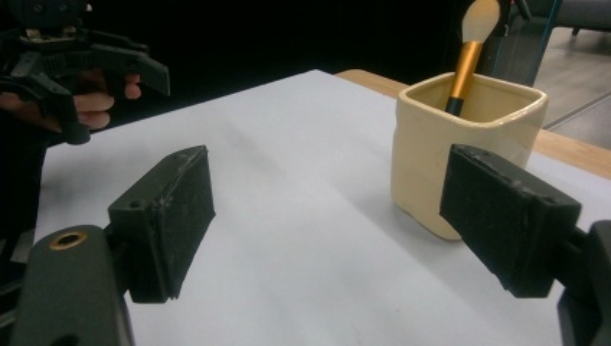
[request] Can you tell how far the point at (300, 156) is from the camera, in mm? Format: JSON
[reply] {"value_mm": 392}
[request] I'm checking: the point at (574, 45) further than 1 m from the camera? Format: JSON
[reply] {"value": true}
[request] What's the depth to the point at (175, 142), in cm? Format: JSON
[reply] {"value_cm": 45.5}
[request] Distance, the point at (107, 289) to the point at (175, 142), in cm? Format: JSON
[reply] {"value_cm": 43.9}
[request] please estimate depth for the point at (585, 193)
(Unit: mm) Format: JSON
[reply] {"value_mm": 292}
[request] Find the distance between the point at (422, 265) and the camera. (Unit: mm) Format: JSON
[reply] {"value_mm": 243}
